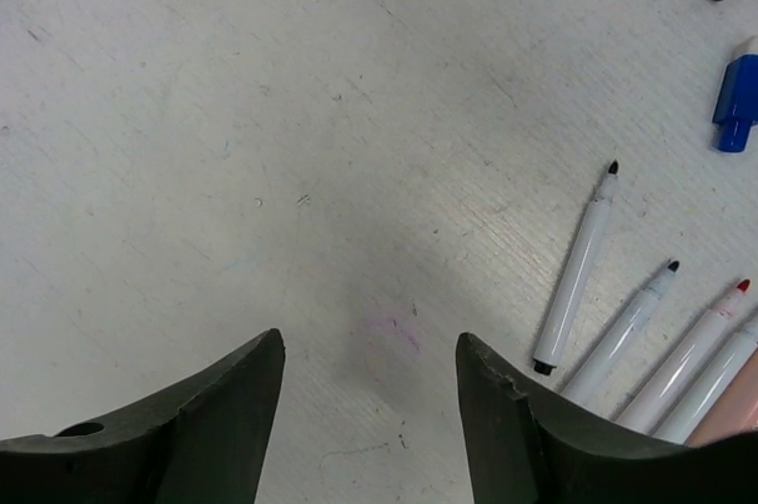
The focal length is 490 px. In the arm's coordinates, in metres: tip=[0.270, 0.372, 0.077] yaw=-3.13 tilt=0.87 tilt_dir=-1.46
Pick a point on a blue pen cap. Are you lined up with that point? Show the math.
Blue pen cap: at (751, 74)
Spot straight below the gripper: (390, 325)
Offset right in the picture ≈ 0.133 m
Offset up in the picture ≈ 0.095 m
Picture right, in the arm's axes = (cos(yaw), sin(yaw)) = (cos(-3.13), sin(-3.13)) = (-1.000, -0.012)
Picture up, in the arm's axes = (-sin(yaw), cos(yaw)) = (0.012, -1.000)
Move = offset right * picture right + offset up * picture up = 0.133 * (-1.000, -0.012) + 0.095 * (0.012, -1.000) = (-0.132, -0.097) m
Goal = tip + move = (0.270, 0.372) + (-0.132, -0.097) = (0.138, 0.275) m
Length of the move = sqrt((-0.132)^2 + (-0.097)^2) = 0.164 m
Lined up (within 0.02 m)? 0.164 >= 0.02, so no
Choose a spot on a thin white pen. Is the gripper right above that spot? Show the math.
Thin white pen: at (547, 354)
Spot straight below the gripper: (390, 325)
Offset right in the picture ≈ 0.065 m
Offset up in the picture ≈ -0.011 m
Picture right, in the arm's axes = (cos(yaw), sin(yaw)) = (cos(-3.13), sin(-3.13)) = (-1.000, -0.012)
Picture up, in the arm's axes = (-sin(yaw), cos(yaw)) = (0.012, -1.000)
Move = offset right * picture right + offset up * picture up = 0.065 * (-1.000, -0.012) + (-0.011) * (0.012, -1.000) = (-0.065, 0.010) m
Goal = tip + move = (0.270, 0.372) + (-0.065, 0.010) = (0.205, 0.382) m
Length of the move = sqrt((-0.065)^2 + 0.010^2) = 0.066 m
Lined up (within 0.02 m)? 0.066 >= 0.02, so no
